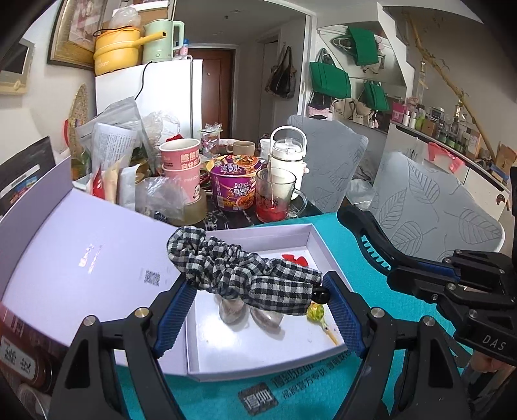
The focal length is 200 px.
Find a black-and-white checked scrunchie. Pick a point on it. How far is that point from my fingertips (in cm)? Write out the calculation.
Where the fingertips would meet: at (257, 270), depth ~ 13.1 cm
Black-and-white checked scrunchie: at (239, 268), depth ~ 10.0 cm
Forward = object depth - fingertip depth = 10.0 - 13.1 = -3.1 cm
Right of the fingertips ~ -0.9 cm
Down from the fingertips ~ -0.9 cm
Distance = sqrt(forward**2 + right**2 + down**2) = sqrt((-3.1)**2 + (-0.9)**2 + (-0.9)**2) = 3.4 cm
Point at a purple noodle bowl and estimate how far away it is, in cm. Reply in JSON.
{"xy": [234, 181], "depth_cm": 43.0}
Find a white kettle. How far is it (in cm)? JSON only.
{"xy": [288, 158], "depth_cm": 46.9}
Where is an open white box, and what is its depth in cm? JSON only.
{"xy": [310, 231], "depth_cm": 36.0}
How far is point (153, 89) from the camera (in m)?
0.63
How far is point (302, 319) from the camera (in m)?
0.26
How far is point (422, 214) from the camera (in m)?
0.40
